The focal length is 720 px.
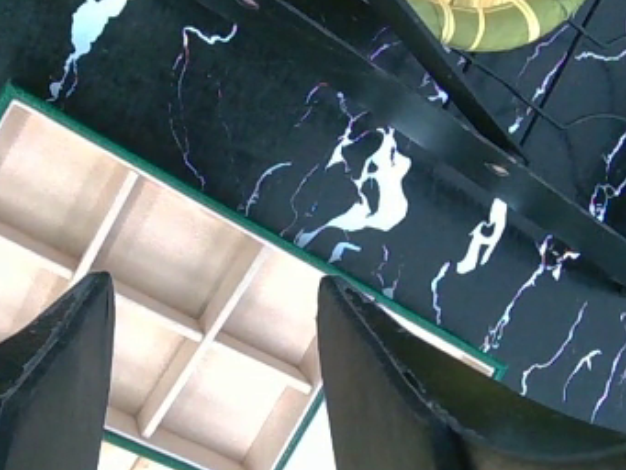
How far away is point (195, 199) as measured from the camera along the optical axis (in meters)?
0.232

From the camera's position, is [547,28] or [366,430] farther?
[547,28]

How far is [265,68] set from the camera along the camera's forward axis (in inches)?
10.08

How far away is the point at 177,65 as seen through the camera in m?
0.243

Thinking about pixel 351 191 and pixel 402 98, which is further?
pixel 351 191

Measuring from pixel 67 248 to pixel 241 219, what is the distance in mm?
60

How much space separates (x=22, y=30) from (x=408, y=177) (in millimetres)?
153

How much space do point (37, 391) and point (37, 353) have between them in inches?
0.52

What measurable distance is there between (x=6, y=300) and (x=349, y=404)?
160 millimetres

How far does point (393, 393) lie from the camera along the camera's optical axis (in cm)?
8.9

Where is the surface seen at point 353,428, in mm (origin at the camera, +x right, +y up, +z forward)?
(6, -29, 113)

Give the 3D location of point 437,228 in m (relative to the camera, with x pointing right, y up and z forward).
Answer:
(0.049, 0.003, 0.299)

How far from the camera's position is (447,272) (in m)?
0.305

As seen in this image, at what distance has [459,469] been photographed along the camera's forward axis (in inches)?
2.59

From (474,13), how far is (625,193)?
0.149 meters

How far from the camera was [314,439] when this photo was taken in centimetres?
29.5

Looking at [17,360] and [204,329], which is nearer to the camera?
[17,360]

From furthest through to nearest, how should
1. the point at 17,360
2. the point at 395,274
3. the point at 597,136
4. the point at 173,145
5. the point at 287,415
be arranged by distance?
the point at 597,136, the point at 395,274, the point at 287,415, the point at 173,145, the point at 17,360

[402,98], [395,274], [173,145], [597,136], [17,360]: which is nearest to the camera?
[17,360]

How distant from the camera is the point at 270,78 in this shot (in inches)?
10.14

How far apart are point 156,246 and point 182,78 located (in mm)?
60

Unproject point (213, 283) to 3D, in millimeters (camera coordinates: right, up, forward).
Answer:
(-36, -18, 261)

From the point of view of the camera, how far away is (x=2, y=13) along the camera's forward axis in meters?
0.217
